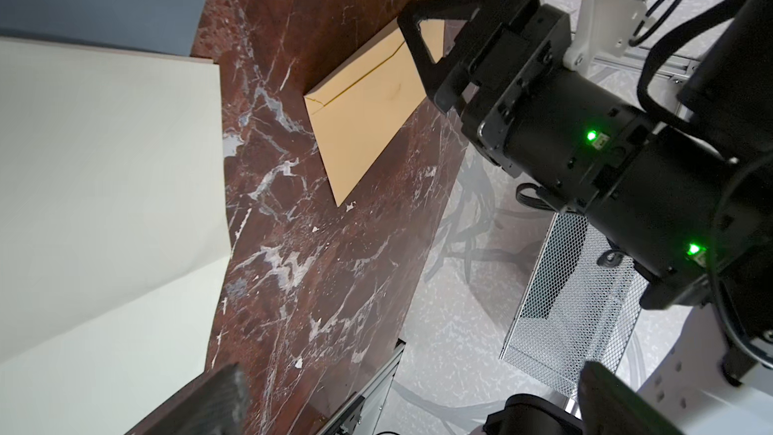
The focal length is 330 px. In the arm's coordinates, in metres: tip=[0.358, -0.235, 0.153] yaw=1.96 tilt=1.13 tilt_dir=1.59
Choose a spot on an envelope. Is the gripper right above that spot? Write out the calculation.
Envelope: pixel (368, 96)
Where the gripper would land: (114, 208)
Offset right in the image ≈ 0.184 m
Offset up in the image ≈ -0.050 m, after correcting for the viewing angle (in raw pixels, the point is above the landing spot)
Image right, in the arm's axes = (cos(yaw), sin(yaw)) = (cos(1.96), sin(1.96)) = (-0.379, 0.925)
Image up, in the arm's axes = (-sin(yaw), cos(yaw)) = (-0.925, -0.379)
Move = offset right · image right + offset up · image up = 0.184 · (-0.379, 0.925) + (-0.050) · (-0.925, -0.379) = (-0.023, 0.189) m
Target = tip + move = (0.358, -0.235) + (-0.023, 0.189) = (0.335, -0.046) m
Length of the move = √((-0.023)² + 0.189²) = 0.190 m
Lined up (within 0.02 m)? 0.190 ≥ 0.02, so no
